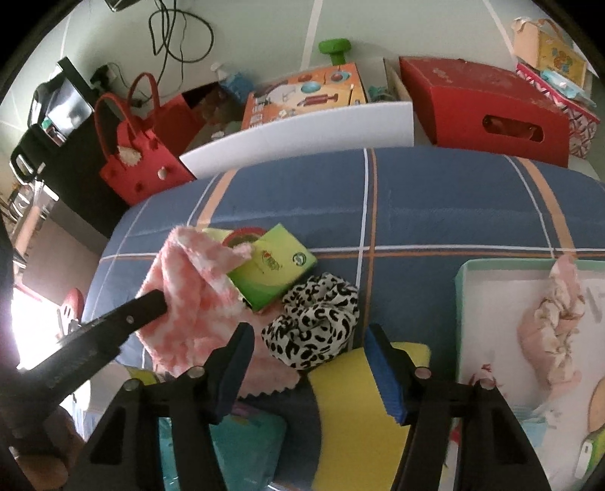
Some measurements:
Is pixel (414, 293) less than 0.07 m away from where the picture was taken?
No
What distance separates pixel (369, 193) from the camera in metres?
That's 0.223 m.
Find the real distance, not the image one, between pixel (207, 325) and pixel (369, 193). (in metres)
About 0.193 m apart.
